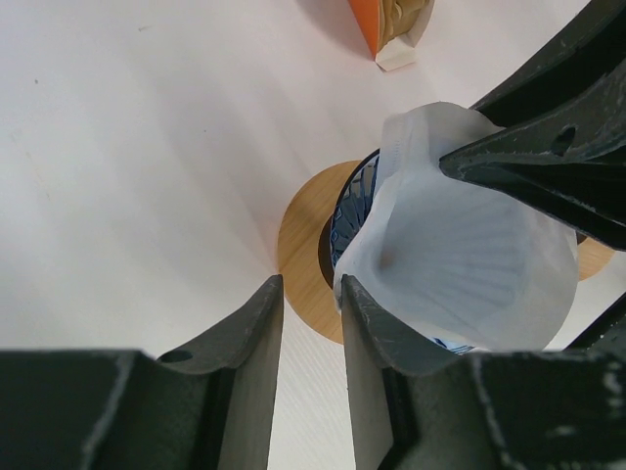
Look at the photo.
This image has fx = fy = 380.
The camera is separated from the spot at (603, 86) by 9 centimeters.
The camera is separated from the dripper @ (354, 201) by 18 centimeters.
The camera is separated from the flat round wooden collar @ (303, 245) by 23 centimeters.
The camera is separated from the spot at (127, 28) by 36 centimeters.
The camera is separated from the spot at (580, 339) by 44 centimeters.
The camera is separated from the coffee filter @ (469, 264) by 19 centimeters.
